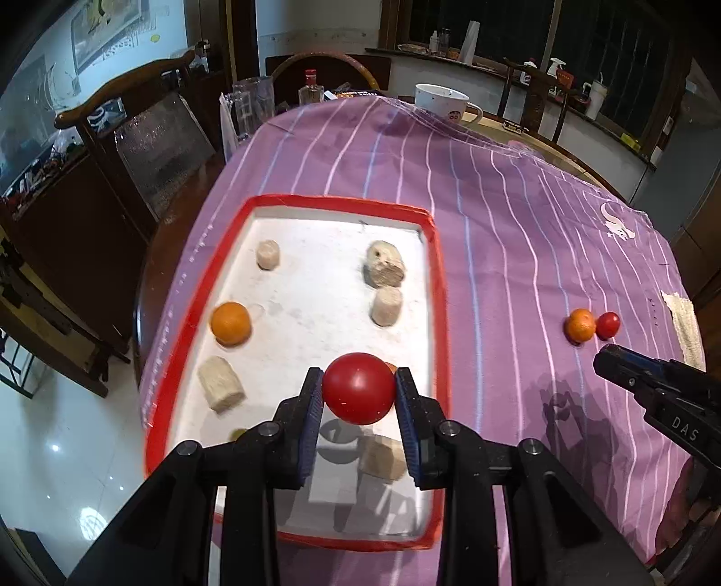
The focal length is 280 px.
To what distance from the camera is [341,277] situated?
0.26 meters

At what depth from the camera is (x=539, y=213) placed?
344 mm

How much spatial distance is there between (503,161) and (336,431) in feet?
1.69

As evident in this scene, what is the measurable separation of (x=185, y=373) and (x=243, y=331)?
0.206ft

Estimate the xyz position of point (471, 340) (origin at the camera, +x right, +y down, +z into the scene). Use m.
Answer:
(0.098, 0.033, 0.226)

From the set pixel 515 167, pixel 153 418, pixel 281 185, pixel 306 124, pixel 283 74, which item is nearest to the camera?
pixel 153 418

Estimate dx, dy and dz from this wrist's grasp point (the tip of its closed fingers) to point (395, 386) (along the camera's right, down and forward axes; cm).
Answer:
(1.5, 0.0, -1.8)

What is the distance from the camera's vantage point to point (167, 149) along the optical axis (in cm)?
44.5

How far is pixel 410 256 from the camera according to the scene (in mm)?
275

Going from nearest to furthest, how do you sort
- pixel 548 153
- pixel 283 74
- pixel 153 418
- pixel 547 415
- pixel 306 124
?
pixel 153 418 → pixel 547 415 → pixel 306 124 → pixel 548 153 → pixel 283 74

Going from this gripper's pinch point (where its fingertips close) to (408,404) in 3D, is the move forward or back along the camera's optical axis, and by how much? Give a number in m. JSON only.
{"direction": "back", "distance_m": 0.038}

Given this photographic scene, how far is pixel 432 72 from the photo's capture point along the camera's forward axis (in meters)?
1.10

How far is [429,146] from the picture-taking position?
423 millimetres

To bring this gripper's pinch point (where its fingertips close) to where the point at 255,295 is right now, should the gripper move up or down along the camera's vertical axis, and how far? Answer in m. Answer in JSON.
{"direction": "up", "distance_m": 0.042}

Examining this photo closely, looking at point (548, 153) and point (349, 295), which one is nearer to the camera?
point (349, 295)

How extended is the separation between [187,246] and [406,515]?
34.3 centimetres

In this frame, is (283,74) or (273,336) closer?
(273,336)

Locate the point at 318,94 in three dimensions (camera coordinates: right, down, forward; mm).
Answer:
(-95, -485, 509)

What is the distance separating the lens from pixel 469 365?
0.701 feet

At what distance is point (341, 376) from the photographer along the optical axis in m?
0.11

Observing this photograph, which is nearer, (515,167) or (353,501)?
(353,501)

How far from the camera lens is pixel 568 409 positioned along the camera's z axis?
0.19 meters

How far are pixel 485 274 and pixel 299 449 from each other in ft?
0.83

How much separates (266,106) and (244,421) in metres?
0.53

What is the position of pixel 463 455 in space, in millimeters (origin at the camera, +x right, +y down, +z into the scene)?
(29, 42, 65)

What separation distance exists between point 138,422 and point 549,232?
4.480ft

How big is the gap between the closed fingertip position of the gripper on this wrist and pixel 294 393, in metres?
0.09
